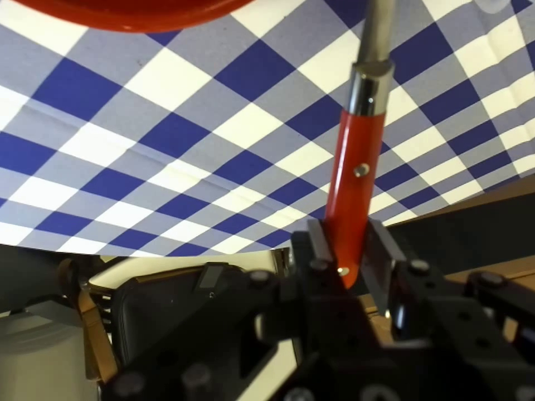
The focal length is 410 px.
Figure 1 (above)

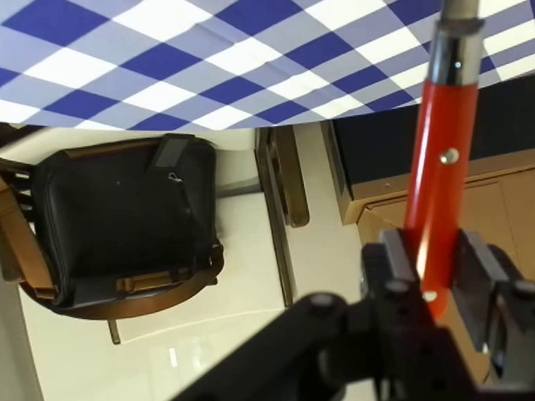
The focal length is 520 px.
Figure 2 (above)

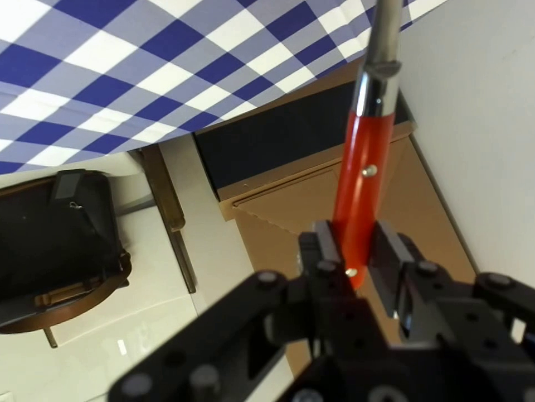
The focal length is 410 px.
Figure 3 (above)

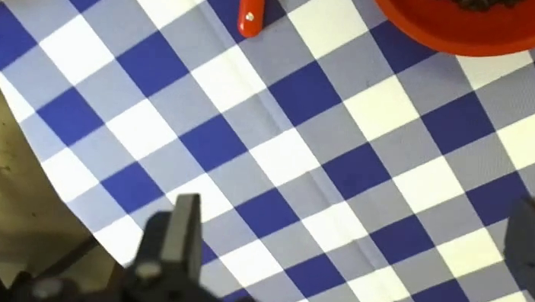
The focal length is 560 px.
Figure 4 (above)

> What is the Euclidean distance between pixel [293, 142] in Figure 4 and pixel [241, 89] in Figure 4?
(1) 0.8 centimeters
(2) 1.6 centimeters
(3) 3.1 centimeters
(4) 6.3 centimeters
(4)
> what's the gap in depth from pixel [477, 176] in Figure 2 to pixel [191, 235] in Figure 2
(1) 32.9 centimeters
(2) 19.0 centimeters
(2)
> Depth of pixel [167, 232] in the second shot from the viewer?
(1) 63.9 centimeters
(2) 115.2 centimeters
(2)
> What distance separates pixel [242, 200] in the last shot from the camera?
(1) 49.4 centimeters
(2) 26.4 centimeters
(1)
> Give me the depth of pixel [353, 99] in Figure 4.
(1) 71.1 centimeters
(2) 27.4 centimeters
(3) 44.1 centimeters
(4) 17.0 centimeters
(3)
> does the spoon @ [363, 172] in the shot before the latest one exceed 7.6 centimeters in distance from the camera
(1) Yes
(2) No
(1)
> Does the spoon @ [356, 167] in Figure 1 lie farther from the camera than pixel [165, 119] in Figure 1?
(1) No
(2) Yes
(1)
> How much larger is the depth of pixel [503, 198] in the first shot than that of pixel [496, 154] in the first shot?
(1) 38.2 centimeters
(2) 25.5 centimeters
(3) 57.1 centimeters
(3)
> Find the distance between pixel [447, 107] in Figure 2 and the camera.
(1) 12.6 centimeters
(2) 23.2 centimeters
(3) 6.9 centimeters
(1)
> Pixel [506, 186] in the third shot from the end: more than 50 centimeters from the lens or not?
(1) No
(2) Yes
(2)
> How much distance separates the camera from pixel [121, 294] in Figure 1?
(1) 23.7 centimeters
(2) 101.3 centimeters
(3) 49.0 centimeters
(2)
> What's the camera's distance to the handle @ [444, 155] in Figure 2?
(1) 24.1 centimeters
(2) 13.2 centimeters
(2)
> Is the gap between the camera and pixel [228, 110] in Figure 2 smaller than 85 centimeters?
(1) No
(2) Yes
(2)
